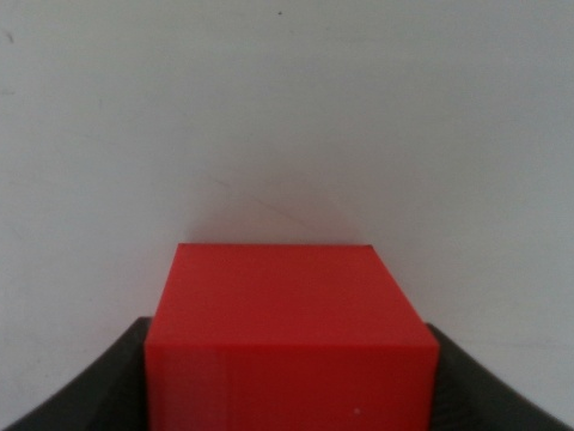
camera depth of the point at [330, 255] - 138 mm
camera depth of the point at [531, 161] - 143 mm
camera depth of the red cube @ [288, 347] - 94 mm
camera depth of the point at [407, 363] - 99 mm
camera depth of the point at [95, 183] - 132 mm
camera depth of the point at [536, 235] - 149 mm
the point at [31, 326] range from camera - 140 mm
